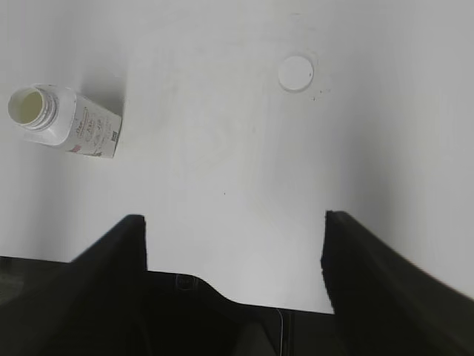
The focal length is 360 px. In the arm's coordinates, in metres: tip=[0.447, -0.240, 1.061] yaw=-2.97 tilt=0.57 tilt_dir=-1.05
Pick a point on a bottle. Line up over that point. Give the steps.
Bottle: pixel (66, 122)
Where the gripper would land: (285, 213)
Offset right in the image ≈ -0.197 m
Offset up in the image ≈ 0.089 m
Image right, in the arm's axes = (cos(yaw), sin(yaw)) = (cos(-2.97), sin(-2.97)) = (-0.985, -0.171)
Image up, in the arm's axes = (-sin(yaw), cos(yaw)) = (0.171, -0.985)
Move = offset right × image right + offset up × image up = -0.197 × (-0.985, -0.171) + 0.089 × (0.171, -0.985) = (0.209, -0.054) m
Goal = tip + move = (0.447, -0.240) + (0.209, -0.054) = (0.656, -0.294) m
Distance to move = √(0.209² + (-0.054)²) = 0.216 m
Already lined up (within 0.02 m)? 0.216 ≥ 0.02, so no
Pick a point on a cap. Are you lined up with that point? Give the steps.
Cap: pixel (296, 72)
Where the gripper would land: (285, 213)
Offset right in the image ≈ 0.016 m
Offset up in the image ≈ 0.158 m
Image right, in the arm's axes = (cos(yaw), sin(yaw)) = (cos(-2.97), sin(-2.97)) = (-0.985, -0.171)
Image up, in the arm's axes = (-sin(yaw), cos(yaw)) = (0.171, -0.985)
Move = offset right × image right + offset up × image up = 0.016 × (-0.985, -0.171) + 0.158 × (0.171, -0.985) = (0.011, -0.158) m
Goal = tip + move = (0.447, -0.240) + (0.011, -0.158) = (0.458, -0.398) m
Distance to move = √(0.011² + (-0.158)²) = 0.158 m
Lined up (within 0.02 m)? 0.158 ≥ 0.02, so no
